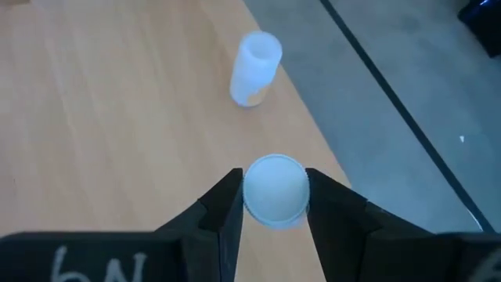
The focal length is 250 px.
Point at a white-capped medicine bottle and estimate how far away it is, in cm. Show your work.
Pixel: (274, 190)
Edge pixels: (276, 153), (276, 228)
Size in pixels = 228 - 153 = 75 px
True size ≈ 2.8 cm
Distance from the camera = focal length * true size / size in pixels = 250 * 2.8 / 75 = 9.3 cm
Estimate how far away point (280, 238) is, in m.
0.19
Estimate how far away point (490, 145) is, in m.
1.64
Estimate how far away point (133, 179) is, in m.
0.19
